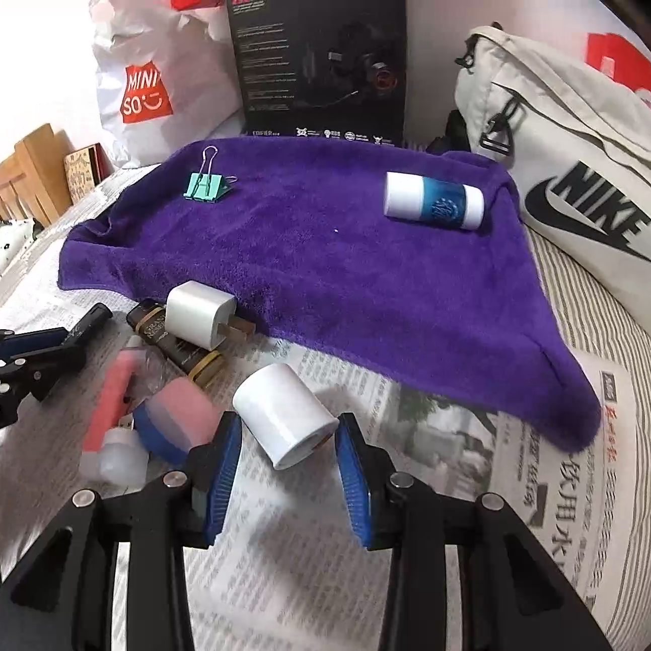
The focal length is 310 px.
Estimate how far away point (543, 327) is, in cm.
10.9
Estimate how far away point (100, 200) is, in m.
0.336
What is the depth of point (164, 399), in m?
0.133
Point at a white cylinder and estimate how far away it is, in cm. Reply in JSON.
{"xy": [283, 414], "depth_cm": 10.4}
